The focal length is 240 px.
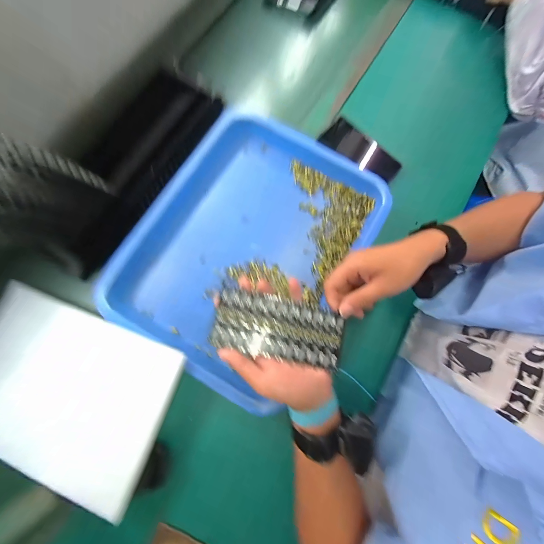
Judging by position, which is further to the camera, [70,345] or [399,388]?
[70,345]

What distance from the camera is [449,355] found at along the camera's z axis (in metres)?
0.290

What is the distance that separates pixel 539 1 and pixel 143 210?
0.835 metres

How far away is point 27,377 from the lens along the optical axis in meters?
0.369

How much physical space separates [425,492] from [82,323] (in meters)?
0.541

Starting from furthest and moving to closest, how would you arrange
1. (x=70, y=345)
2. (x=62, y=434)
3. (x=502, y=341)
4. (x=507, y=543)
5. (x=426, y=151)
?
(x=426, y=151) > (x=70, y=345) > (x=62, y=434) > (x=502, y=341) > (x=507, y=543)

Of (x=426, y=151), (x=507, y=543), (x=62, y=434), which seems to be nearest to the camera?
(x=507, y=543)

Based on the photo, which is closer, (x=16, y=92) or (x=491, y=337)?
(x=491, y=337)

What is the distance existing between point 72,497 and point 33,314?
27.7 centimetres

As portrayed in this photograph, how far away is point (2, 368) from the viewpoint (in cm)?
35.9

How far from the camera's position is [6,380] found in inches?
13.99

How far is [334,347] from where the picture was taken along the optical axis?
30.6 cm

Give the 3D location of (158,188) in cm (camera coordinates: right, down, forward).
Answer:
(-21.9, -16.2, 47.0)

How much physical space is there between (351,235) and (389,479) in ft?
1.113

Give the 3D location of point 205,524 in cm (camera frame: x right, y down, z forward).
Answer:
(-10.1, 38.2, 36.8)

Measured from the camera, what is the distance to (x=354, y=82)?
22.51 inches

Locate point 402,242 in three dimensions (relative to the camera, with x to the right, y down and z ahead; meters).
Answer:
(0.168, -0.038, 0.313)

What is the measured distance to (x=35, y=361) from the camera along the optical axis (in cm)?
38.4

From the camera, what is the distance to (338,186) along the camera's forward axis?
1.496ft

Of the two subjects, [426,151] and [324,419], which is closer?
[324,419]

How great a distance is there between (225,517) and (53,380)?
0.351 m

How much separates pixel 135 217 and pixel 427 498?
1.815ft

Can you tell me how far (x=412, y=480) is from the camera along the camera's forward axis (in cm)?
24.9
